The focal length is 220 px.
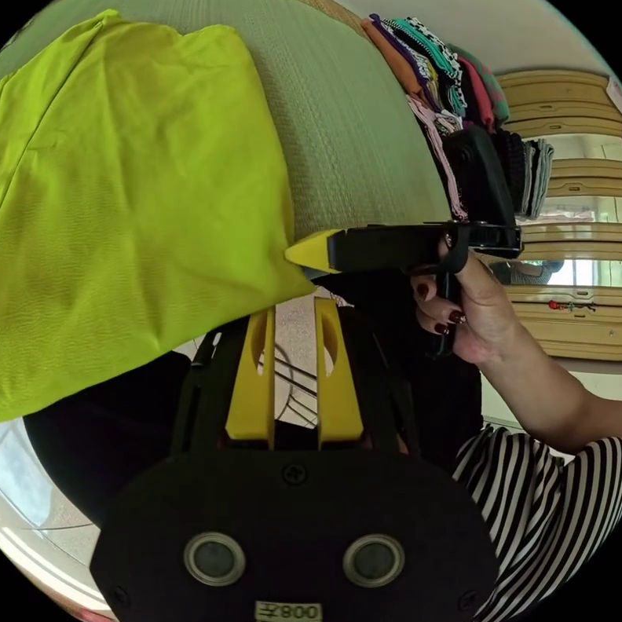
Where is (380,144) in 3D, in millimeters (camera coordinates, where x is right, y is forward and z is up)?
(270, 662, 614)

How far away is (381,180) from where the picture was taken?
66.0 centimetres

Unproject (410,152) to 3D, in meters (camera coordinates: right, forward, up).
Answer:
(0.484, 0.828, 0.738)

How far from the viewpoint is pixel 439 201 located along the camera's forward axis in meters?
1.049

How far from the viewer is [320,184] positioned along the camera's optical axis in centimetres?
49.0

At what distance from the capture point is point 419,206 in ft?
2.786

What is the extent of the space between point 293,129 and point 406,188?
550mm

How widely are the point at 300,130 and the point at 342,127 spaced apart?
192mm

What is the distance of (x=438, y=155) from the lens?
3.415 ft

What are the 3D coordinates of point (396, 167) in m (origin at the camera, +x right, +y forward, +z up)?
(0.344, 0.726, 0.556)

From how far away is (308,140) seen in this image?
0.462 meters

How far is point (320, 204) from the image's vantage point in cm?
49.3

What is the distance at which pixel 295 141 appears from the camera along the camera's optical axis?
17.30 inches

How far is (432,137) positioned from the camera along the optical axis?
0.998 m

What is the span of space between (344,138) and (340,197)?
0.728ft
